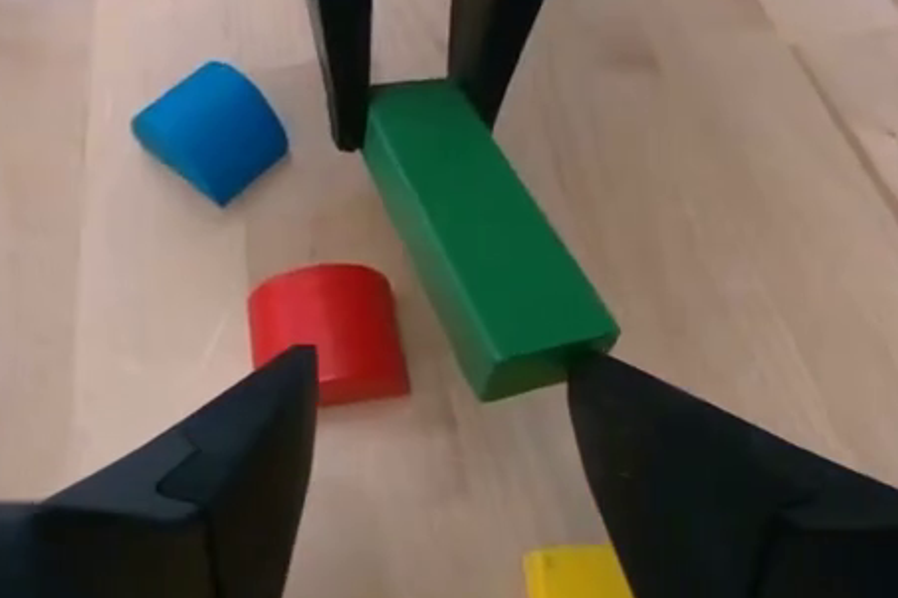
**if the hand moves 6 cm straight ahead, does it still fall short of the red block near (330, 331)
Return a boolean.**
False

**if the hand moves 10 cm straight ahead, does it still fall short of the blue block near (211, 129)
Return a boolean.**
False

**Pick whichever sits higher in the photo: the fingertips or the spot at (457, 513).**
The fingertips.

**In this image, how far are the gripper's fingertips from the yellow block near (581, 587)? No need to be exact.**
6 cm.

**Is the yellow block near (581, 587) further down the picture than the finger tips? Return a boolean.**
True.

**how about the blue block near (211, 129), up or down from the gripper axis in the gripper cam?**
Up.

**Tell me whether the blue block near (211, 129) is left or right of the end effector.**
Left.

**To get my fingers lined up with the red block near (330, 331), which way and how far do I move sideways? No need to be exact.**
Left 2 cm.

